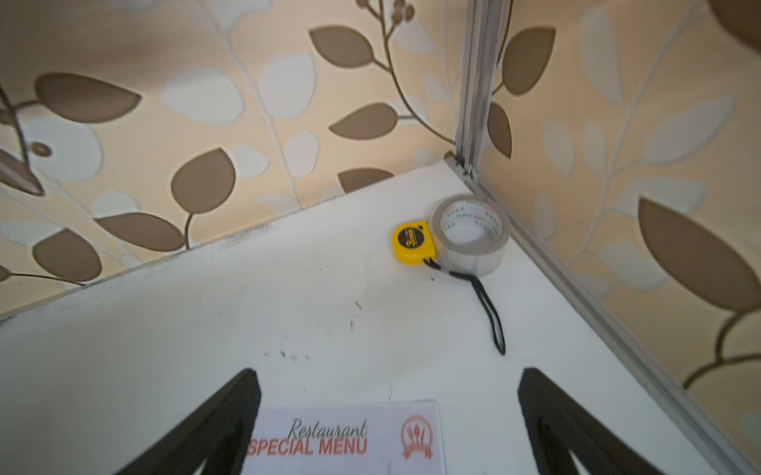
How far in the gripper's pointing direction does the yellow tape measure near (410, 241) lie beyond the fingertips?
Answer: About 0.241 m along the axis.
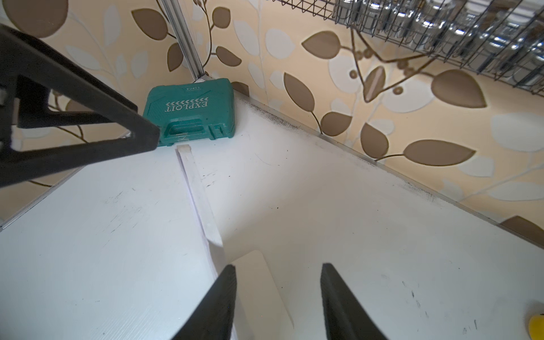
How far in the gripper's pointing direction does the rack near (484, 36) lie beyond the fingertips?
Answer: About 0.108 m along the axis.
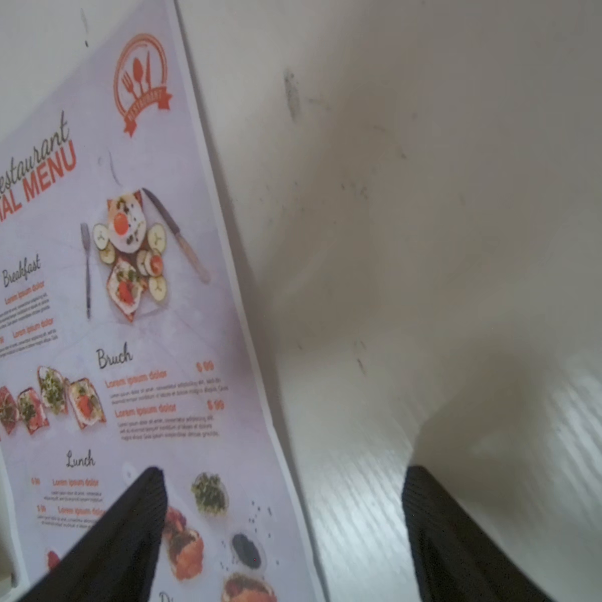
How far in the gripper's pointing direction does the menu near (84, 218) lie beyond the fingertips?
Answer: About 0.086 m along the axis.
